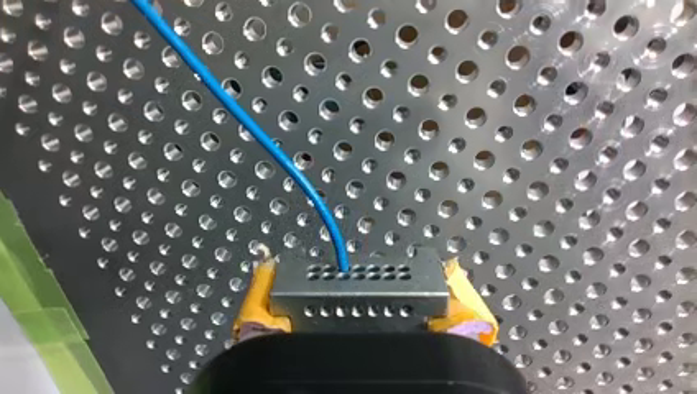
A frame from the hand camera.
From where the camera sits, does point column 153, row 353 lie nearer than the connector at column 359, row 299? Answer: nope
From where the camera sits, does point column 502, row 96 lie nearer than point column 308, row 311? Answer: nope
From where the camera sits, does point column 115, row 187 lie nearer than point column 428, row 92? Answer: nope
If I'm looking through this camera, how far away is point column 660, row 268 (centimetres)? Answer: 23.5 centimeters
i need the depth for point column 563, row 192
Answer in centimetres. Answer: 22.3 centimeters
Compute the norm of the vector from point column 660, row 268 to the connector at column 359, row 299. Answer in centimetres. Answer: 18.4 centimeters
